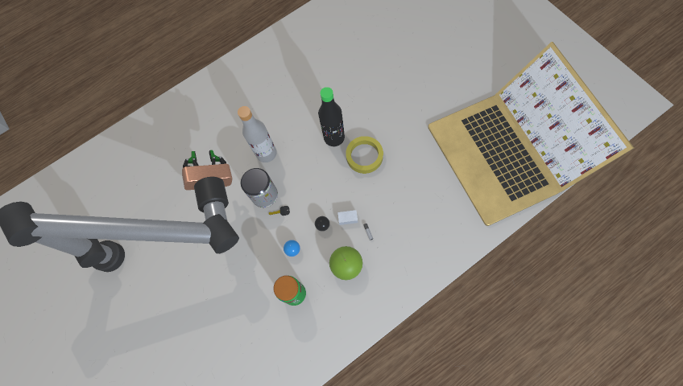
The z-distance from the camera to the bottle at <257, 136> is 107.3 centimeters.
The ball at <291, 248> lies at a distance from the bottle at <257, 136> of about 29.2 centimeters.
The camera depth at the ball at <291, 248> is 108.3 centimeters.
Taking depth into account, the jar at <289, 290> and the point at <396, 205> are 37.0 centimeters apart.
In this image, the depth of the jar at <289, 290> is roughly 96.6 centimeters.
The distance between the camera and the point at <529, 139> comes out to 116.3 centimeters.
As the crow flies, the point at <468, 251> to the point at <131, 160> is 96.7 centimeters.
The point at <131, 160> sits 124.0 centimeters from the camera.
